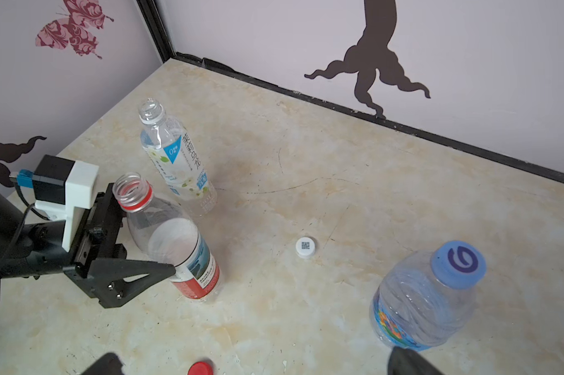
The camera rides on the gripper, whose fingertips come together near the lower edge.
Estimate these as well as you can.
How far should the end effector advance along its axis to be level with the blue cap at 458,264? Roughly is fine. 10 cm
Is the red cap at 199,374 positioned less than 49 cm from the arm's fingertips? (Y/N) Y
How far apart are the jaw tips and the white cap at 304,247? Roughly is fine. 34 cm
